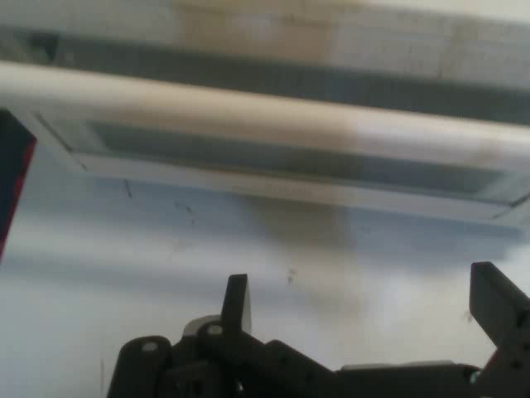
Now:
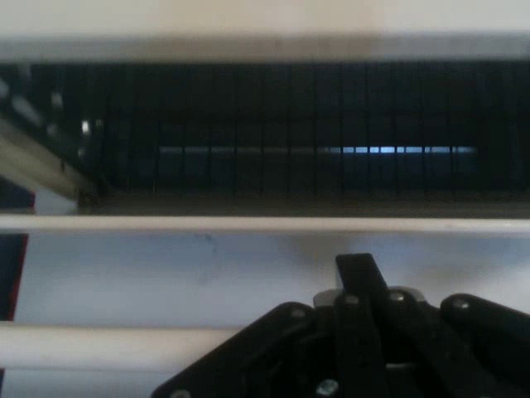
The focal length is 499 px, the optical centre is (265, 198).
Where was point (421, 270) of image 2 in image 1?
[374, 258]
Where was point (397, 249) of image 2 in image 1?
[355, 237]
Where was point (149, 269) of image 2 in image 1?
[130, 230]
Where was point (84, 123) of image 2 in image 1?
hidden
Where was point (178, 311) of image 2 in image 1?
[152, 270]
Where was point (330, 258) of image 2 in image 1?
[295, 239]
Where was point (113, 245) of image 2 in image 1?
[99, 205]
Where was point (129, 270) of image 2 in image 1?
[111, 229]
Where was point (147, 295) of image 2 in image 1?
[125, 253]
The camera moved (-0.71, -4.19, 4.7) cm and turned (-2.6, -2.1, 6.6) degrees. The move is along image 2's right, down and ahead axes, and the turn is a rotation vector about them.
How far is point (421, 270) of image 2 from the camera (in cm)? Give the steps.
In image 1: (374, 258)
Lens distortion: small
Corrected for the turn = (374, 258) rotated by (2.6, 2.1, -6.6) degrees = (398, 222)
Disparity in y = 222 − 270 = -48 px
Pixels from centre = 222 − 198 = 24 px
Depth = (focal length × move down − pixels from centre × move ahead) / disparity = (499 × (-4.19) − 24 × 4.7) / (-48) = (-2090.81 − 112.8) / (-48) = -2203.61 / (-48) = 45.9 cm
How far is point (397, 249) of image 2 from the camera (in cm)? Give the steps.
In image 1: (355, 237)
Lens distortion: small
Corrected for the turn = (355, 237) rotated by (2.6, 2.1, -6.6) degrees = (376, 203)
Disparity in y = 203 − 249 = -46 px
Pixels from centre = 203 − 198 = 5 px
Depth = (focal length × move down − pixels from centre × move ahead) / disparity = (499 × (-4.19) − 5 × 4.7) / (-46) = (-2090.81 − 23.5) / (-46) = -2114.31 / (-46) = 46.0 cm
